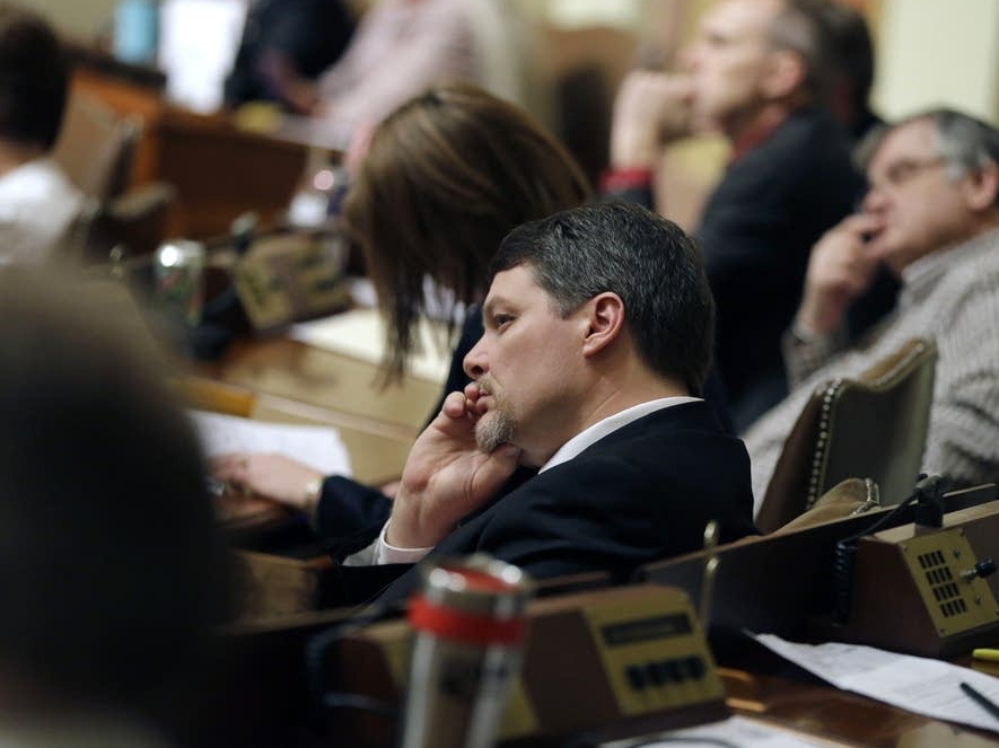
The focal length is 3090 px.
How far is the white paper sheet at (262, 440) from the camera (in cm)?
498.8
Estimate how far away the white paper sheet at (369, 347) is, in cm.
657.4
